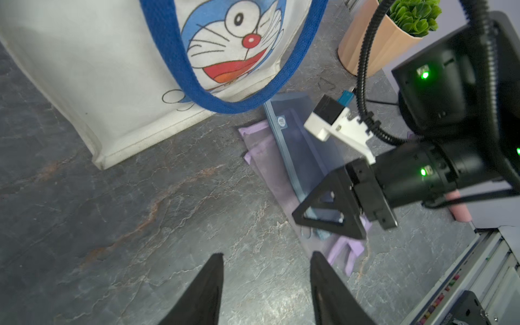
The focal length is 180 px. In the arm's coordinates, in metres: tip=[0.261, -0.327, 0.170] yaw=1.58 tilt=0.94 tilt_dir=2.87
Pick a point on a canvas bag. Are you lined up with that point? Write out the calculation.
Canvas bag: at (98, 70)
Spot straight below the gripper: (217, 254)
Gap right in the picture ≈ -0.110 m
Gap up in the picture ≈ 0.109 m
Picture right, in the arm's axes = (cos(yaw), sin(yaw)) = (cos(1.58), sin(1.58)) = (-0.009, 1.000)
Picture up, in the arm's axes = (-sin(yaw), cos(yaw)) = (-1.000, -0.009)
Move = gap right * picture right + gap up * picture up = -0.110 * (-0.009, 1.000) + 0.109 * (-1.000, -0.009) = (-0.108, -0.111) m
Goal = tip + move = (0.261, -0.327) + (-0.108, -0.111) = (0.153, -0.438) m
Distance to move = sqrt((-0.108)^2 + (-0.111)^2) = 0.155 m
Lined up (within 0.02 m)? 0.155 >= 0.02, so no
